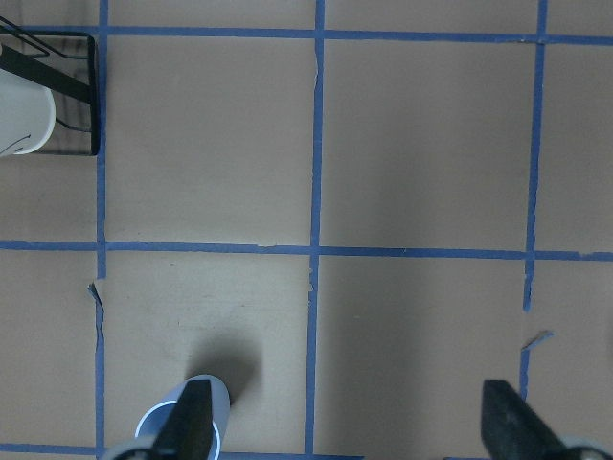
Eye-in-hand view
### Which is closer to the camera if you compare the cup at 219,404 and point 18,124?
point 18,124

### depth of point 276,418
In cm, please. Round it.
approximately 51 cm

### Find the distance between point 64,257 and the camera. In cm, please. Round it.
approximately 50 cm

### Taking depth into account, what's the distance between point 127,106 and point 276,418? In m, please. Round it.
approximately 0.39 m

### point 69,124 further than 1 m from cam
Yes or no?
no

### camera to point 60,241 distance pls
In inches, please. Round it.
approximately 20 in

